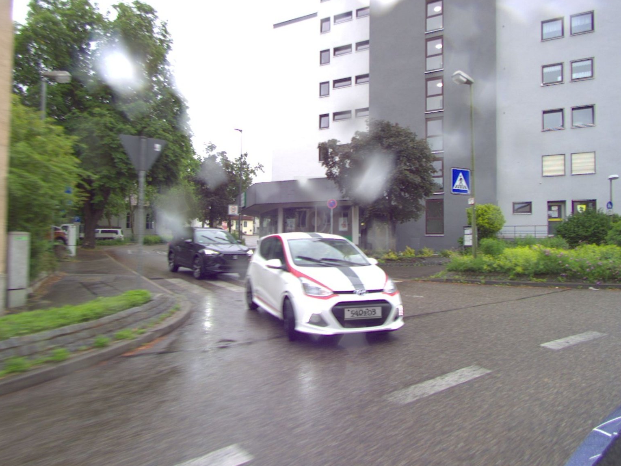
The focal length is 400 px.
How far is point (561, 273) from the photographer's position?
11512 millimetres

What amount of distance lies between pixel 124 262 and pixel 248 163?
2878cm

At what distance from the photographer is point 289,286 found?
5.81 m

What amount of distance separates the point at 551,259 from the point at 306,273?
902 cm

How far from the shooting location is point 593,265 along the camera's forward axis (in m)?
11.4

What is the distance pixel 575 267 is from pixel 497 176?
54.0 ft

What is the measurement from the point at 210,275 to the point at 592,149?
23.9 m

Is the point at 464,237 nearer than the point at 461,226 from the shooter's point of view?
Yes

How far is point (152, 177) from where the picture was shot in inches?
986

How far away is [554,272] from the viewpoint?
457 inches

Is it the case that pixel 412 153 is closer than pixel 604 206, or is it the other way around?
pixel 412 153

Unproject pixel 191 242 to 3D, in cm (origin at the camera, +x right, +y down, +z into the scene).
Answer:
(-397, 31, 1315)

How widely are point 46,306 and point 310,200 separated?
19018mm

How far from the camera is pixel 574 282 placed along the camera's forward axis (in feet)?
36.2

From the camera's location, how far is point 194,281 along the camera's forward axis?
11903 millimetres

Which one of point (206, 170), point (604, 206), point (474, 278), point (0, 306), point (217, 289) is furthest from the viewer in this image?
point (206, 170)

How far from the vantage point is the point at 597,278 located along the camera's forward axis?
1103 cm

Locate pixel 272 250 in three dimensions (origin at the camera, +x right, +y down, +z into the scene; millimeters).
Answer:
(-678, 298, 7132)

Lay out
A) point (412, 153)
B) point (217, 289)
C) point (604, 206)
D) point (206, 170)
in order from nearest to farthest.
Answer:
point (217, 289)
point (412, 153)
point (604, 206)
point (206, 170)

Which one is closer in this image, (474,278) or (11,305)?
(11,305)

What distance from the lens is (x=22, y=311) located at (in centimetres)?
750

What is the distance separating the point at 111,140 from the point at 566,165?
26.4 meters

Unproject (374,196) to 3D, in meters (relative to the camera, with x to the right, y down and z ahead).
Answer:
(3.13, -1.72, 20.10)
